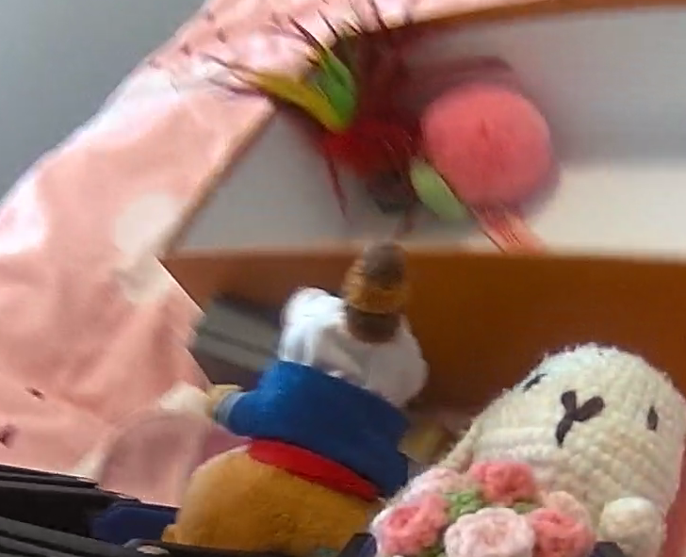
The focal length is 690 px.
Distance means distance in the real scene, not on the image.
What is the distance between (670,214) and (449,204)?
0.134 meters

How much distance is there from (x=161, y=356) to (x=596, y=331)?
30.3 cm

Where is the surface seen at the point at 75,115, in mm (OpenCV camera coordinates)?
(-709, -438, 1731)

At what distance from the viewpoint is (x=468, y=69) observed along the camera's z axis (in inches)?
17.33

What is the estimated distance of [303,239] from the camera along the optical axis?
1.524 feet

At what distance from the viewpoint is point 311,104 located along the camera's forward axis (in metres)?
0.452

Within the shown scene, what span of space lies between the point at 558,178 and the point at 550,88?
0.196 ft

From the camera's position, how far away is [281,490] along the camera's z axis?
0.659 feet

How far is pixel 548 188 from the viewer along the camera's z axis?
437 mm

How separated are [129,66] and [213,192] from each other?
1616 mm

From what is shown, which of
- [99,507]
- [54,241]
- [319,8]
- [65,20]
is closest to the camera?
[99,507]

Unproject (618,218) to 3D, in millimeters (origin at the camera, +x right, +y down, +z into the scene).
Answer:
(159, -39, 392)

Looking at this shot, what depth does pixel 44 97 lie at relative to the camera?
1.656m

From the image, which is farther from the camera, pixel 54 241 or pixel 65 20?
pixel 65 20

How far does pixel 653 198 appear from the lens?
0.390 m

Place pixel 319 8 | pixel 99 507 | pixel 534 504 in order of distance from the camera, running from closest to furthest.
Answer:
pixel 534 504, pixel 99 507, pixel 319 8

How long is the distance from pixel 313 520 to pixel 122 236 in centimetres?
38.2

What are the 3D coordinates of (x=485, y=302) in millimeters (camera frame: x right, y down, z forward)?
(55, 9, 270)

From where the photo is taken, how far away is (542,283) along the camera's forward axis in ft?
0.804

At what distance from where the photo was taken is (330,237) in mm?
487

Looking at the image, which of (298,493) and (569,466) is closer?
(569,466)

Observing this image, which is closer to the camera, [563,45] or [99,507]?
[99,507]

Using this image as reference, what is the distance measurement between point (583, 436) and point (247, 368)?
8.34 inches
